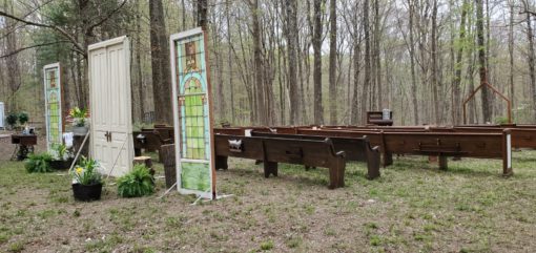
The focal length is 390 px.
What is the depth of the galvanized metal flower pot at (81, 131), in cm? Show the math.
Endpoints: (72, 130), (88, 130)
Real size ≈ 36.7 cm
Size in the image = 88 − 72 = 16 px
Depth = focal length × real size ÷ size in the image = 390 × 36.7 ÷ 16 = 894.6 cm
